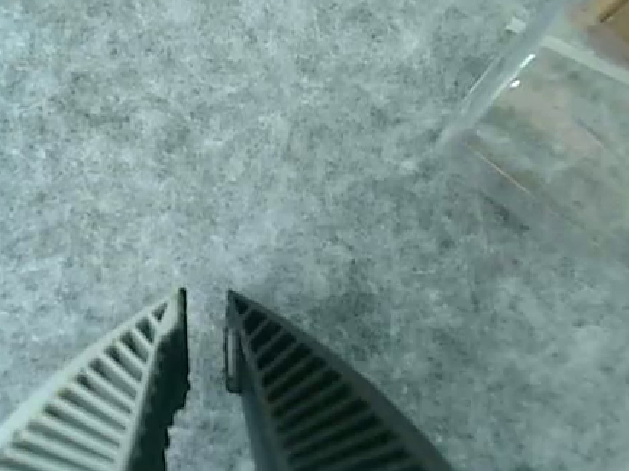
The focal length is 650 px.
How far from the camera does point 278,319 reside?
4.68 inches

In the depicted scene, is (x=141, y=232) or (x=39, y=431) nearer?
(x=39, y=431)

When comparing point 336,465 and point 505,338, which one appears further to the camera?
point 505,338

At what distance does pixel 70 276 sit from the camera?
0.136 metres

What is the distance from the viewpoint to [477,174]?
6.00 inches

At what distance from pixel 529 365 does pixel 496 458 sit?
0.021 metres

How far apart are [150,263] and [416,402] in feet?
0.211

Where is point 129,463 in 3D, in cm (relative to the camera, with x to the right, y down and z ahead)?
(-2.5, 3.1, 8.6)

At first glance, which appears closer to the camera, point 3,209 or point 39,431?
point 39,431

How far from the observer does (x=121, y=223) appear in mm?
140

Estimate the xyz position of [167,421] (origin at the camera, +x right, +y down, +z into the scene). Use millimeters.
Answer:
(-25, 32, 110)

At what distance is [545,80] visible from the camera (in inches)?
6.23

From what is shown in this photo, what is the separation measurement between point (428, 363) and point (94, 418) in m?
0.074

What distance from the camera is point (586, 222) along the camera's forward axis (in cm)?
15.4

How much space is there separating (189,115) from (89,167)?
0.025 meters

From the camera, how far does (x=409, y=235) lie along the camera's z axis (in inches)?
5.81

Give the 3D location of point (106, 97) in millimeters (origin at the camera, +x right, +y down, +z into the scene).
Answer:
(-47, -31, 145)

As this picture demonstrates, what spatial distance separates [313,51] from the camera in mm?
153

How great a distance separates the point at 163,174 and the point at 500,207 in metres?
0.076

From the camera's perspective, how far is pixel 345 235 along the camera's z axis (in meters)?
0.146
